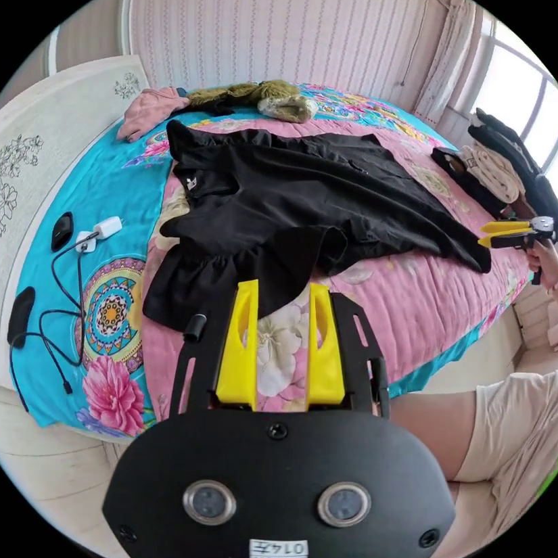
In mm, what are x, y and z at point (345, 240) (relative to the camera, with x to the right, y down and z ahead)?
(76, -44, 206)

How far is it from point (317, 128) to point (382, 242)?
1.672 ft

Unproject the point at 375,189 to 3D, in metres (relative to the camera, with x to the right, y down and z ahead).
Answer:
(0.185, -0.174, 0.314)

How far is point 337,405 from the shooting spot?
59 millimetres

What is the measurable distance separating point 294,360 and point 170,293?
0.499 ft

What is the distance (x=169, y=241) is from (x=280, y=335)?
198 mm

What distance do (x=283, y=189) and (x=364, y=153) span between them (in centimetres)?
34.9

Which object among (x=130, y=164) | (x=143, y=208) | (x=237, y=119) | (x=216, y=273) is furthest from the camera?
(x=237, y=119)

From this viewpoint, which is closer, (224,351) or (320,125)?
(224,351)

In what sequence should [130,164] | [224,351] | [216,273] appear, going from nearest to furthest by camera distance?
[224,351] → [216,273] → [130,164]

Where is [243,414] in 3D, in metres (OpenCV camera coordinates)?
(-0.011, 0.042, 0.049)

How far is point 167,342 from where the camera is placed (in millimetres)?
185

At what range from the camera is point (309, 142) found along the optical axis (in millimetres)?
387

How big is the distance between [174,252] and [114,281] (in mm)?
130

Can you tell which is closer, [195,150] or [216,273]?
[216,273]

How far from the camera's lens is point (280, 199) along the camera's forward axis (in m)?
0.252

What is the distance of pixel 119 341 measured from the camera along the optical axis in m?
0.183

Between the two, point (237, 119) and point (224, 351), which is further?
point (237, 119)

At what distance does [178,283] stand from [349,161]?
0.428 meters

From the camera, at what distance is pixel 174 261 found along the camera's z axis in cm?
19.3

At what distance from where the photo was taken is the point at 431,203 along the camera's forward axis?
355mm

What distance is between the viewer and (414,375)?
232mm

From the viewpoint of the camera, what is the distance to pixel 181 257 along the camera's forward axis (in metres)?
0.194
